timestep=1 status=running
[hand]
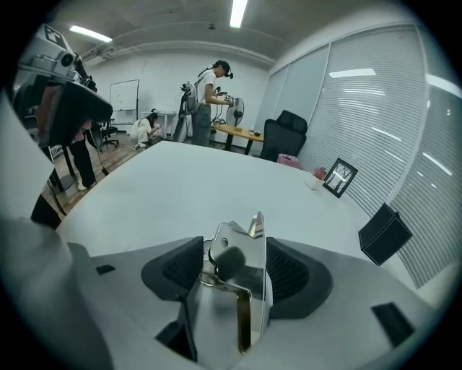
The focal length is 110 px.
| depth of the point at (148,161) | 24.0cm |
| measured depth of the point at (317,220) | 20.9cm |
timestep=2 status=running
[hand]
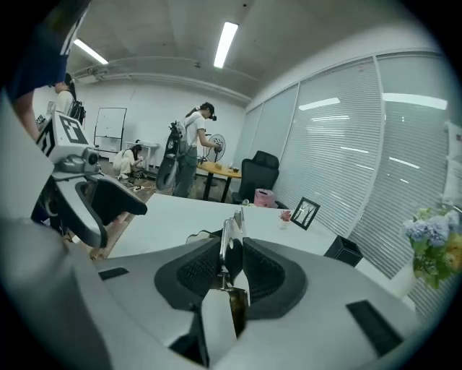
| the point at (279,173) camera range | 140.1cm |
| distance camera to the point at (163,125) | 274.0cm |
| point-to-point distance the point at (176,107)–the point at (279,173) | 338.3cm |
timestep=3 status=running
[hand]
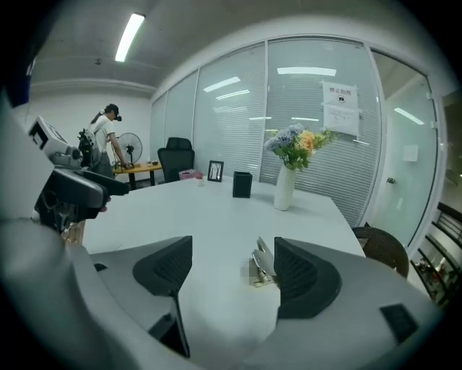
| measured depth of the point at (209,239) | 25.9cm |
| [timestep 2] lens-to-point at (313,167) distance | 93.0cm |
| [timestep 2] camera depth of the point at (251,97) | 271.2cm |
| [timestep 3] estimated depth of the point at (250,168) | 112.8cm |
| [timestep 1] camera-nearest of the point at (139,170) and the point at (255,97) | the point at (139,170) |
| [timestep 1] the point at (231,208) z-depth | 18.3cm |
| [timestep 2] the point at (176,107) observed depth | 265.7cm |
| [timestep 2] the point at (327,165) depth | 79.1cm |
